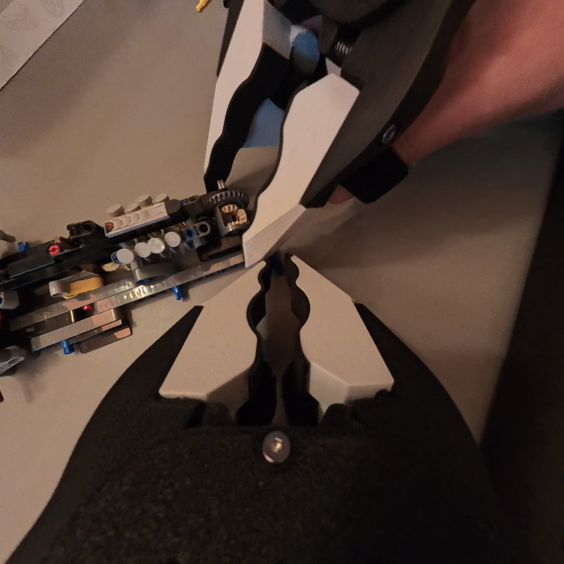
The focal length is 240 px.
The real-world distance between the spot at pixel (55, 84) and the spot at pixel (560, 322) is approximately 40.3 centimeters.
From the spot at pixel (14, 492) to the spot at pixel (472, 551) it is 21.1 centimeters.
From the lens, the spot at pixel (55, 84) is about 20.7 centimeters away.
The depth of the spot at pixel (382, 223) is 16.0 centimeters.
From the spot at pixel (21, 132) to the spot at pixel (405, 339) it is 33.3 centimeters.
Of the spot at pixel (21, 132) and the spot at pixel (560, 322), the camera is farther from the spot at pixel (21, 132).
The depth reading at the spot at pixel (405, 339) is 14.0 centimeters.
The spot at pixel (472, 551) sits 3.8 centimeters from the camera.
